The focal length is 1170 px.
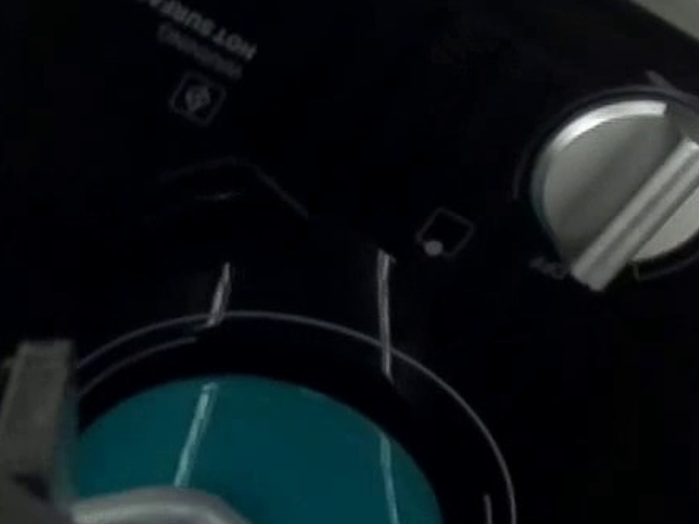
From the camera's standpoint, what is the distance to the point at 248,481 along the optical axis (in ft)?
0.847

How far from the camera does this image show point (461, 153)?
0.904ft

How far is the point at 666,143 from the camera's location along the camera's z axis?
263 mm

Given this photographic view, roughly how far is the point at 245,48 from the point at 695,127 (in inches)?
3.87

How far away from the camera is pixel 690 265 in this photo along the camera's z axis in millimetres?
290

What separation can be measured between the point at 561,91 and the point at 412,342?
75 millimetres

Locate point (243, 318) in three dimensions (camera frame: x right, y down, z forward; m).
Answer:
(-0.028, 0.015, 0.300)

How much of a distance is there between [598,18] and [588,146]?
0.028 m

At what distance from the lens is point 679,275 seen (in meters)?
0.291

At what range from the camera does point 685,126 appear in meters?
0.263

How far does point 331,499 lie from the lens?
265 millimetres

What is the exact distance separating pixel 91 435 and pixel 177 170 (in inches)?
2.86

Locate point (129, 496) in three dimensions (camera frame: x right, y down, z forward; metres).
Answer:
(-0.044, 0.047, 0.230)

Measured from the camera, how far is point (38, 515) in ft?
0.364

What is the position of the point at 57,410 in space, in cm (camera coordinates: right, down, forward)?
(-3.4, 1.7, 13.2)

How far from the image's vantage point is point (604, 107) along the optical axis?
26.7 cm

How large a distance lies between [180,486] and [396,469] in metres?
0.063

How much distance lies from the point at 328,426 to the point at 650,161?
0.314 feet
